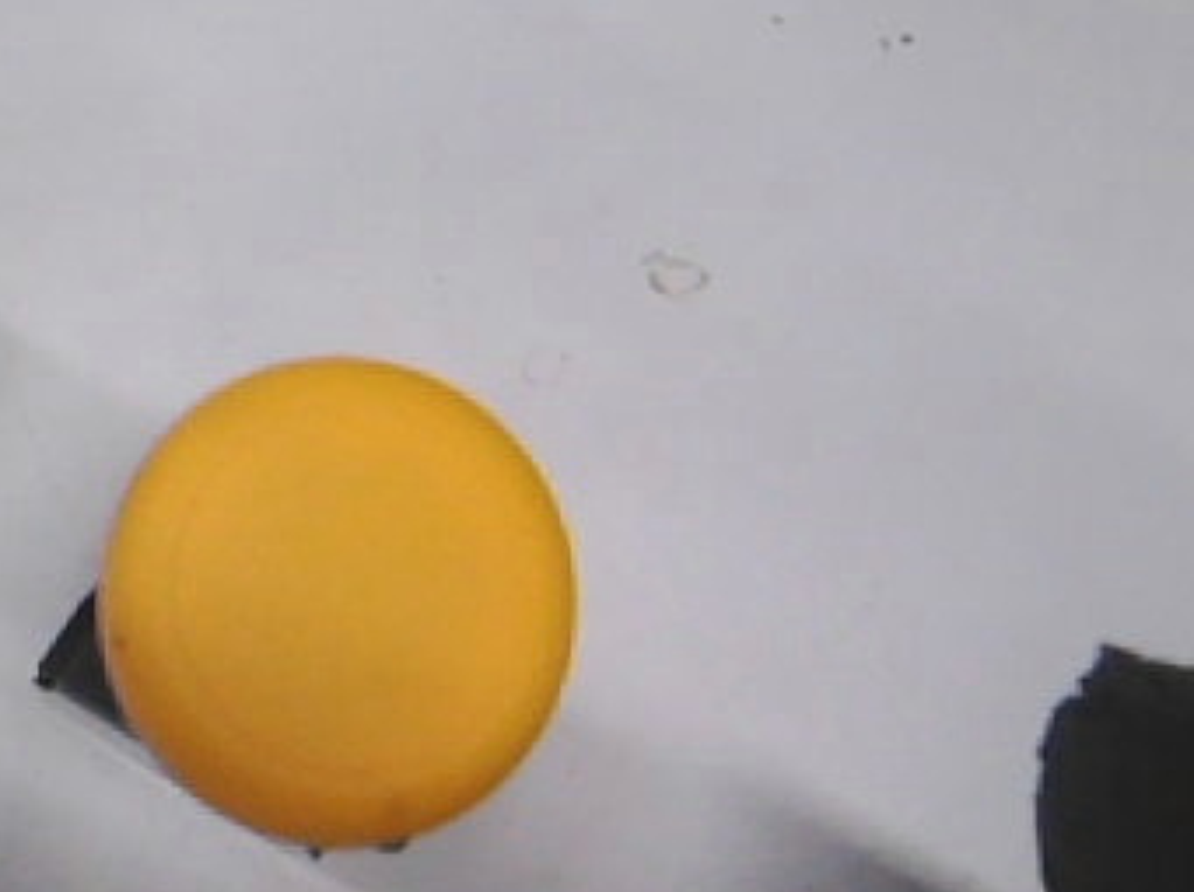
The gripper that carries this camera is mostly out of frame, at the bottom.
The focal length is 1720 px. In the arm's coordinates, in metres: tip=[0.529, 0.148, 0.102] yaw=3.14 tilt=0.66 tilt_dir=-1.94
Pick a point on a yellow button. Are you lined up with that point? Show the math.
Yellow button: pixel (341, 585)
Spot straight below the gripper: (395, 873)
Offset right in the image ≈ -0.006 m
Offset up in the image ≈ 0.022 m
Image right, in the arm's axes = (cos(yaw), sin(yaw)) = (cos(3.14), sin(3.14)) = (-1.000, 0.002)
Image up, in the arm's axes = (-sin(yaw), cos(yaw)) = (-0.002, -1.000)
Move = offset right * image right + offset up * image up = -0.006 * (-1.000, 0.002) + 0.022 * (-0.002, -1.000) = (0.006, -0.022) m
Goal = tip + move = (0.529, 0.148) + (0.006, -0.022) = (0.535, 0.126) m
Distance to move = sqrt(0.006^2 + (-0.022)^2) = 0.023 m
Lined up (within 0.02 m)? 0.023 >= 0.02, so no
